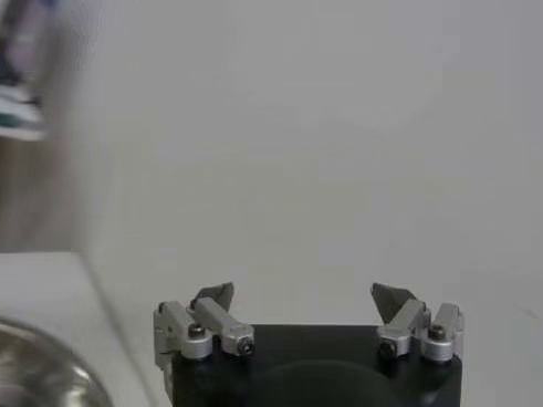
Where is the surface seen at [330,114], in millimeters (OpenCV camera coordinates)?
(64, -96, 389)

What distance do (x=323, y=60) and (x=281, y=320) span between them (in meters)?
0.299

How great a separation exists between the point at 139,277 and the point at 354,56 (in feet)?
1.685

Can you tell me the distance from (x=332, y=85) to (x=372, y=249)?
7.07 inches

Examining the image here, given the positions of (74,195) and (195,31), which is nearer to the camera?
(195,31)

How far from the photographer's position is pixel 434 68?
1.029 feet

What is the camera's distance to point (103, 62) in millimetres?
851

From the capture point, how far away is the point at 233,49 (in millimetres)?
513

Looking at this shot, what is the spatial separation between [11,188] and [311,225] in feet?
3.972

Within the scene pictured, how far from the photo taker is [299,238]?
41.1 cm

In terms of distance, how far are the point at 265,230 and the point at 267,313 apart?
10.0cm

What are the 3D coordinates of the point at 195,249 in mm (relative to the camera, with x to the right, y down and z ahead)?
(-114, 69, 549)

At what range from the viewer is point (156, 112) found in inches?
26.19

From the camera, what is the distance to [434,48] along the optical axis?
314mm

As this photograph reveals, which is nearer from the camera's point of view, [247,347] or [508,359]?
[247,347]

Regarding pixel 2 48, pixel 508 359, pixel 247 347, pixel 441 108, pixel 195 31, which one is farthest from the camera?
pixel 2 48

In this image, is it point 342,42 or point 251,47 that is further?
point 251,47

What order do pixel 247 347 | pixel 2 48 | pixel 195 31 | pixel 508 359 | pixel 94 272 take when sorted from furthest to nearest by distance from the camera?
pixel 2 48
pixel 94 272
pixel 195 31
pixel 508 359
pixel 247 347

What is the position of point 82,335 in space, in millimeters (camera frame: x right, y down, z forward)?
(-321, 225, 625)

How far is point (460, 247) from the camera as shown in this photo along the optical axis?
0.289 m

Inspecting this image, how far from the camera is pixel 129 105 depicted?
741 millimetres

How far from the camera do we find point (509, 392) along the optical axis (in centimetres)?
25.9

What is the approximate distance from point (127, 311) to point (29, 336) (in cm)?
33.8
